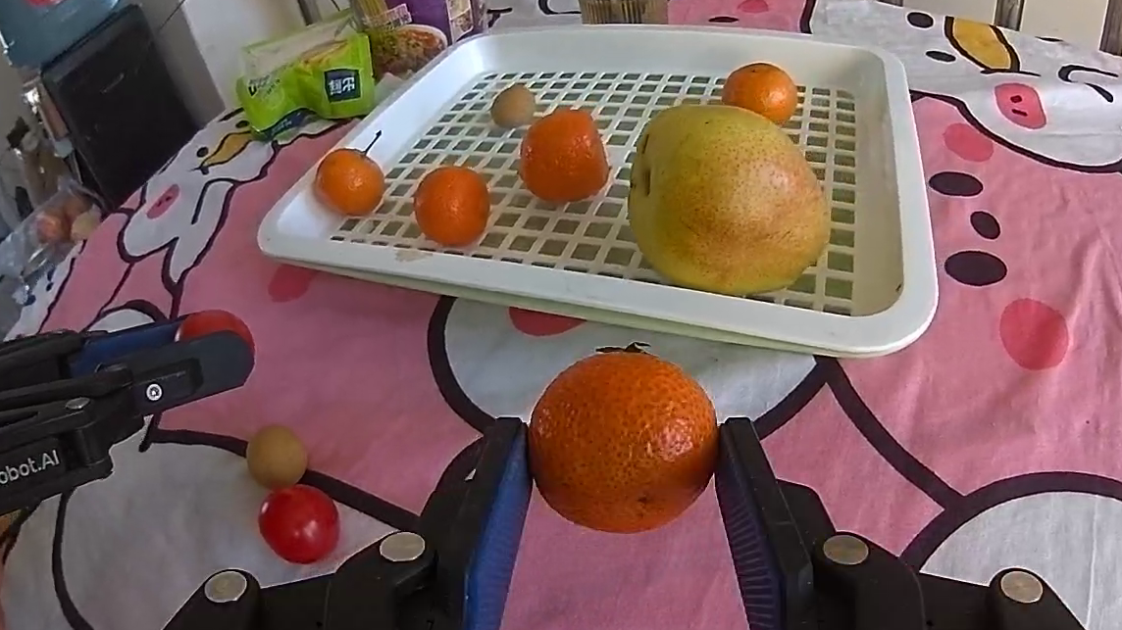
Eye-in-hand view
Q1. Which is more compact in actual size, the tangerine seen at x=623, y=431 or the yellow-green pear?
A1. the tangerine

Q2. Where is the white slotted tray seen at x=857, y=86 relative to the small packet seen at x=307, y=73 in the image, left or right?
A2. right

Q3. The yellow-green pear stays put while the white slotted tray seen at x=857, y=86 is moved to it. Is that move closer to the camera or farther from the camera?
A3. closer

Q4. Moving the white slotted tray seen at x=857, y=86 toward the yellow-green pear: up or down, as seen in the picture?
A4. down

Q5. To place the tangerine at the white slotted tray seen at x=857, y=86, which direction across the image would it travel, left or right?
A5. right

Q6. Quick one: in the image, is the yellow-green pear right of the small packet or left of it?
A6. right

